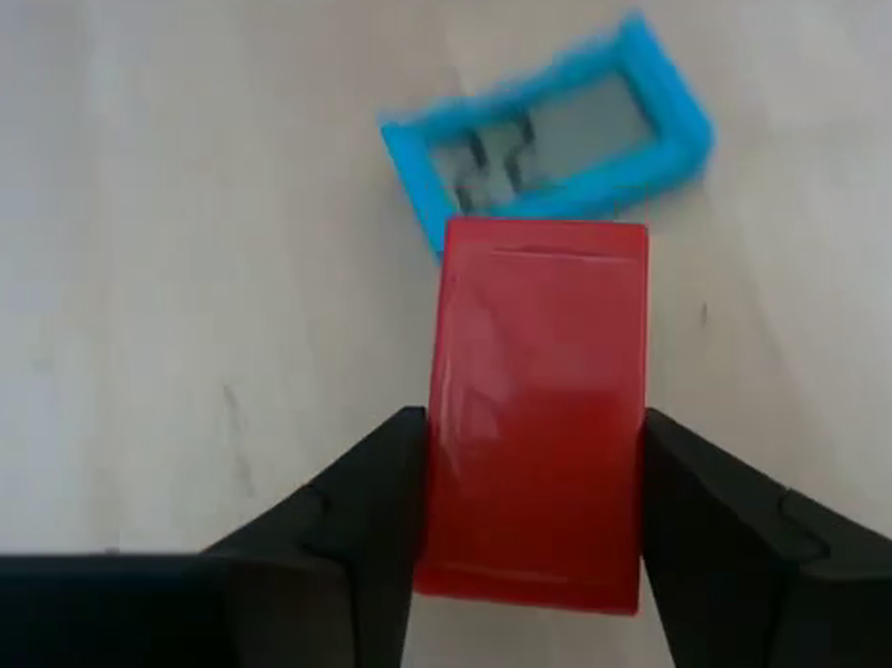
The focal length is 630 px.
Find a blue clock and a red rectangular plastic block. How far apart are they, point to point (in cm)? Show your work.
Blue clock: at (585, 136), depth: about 13.0 cm
Red rectangular plastic block: at (543, 300), depth: about 10.2 cm
Difference across the image: about 3.8 cm
Depth difference = 13.0 - 10.2 = 2.8 cm
Total distance = sqrt(difference across the image^2 + depth difference^2) = sqrt(3.8^2 + 2.8^2) = 4.7 cm
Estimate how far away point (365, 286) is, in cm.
13.8
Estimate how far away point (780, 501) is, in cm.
7.1
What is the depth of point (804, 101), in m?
0.14
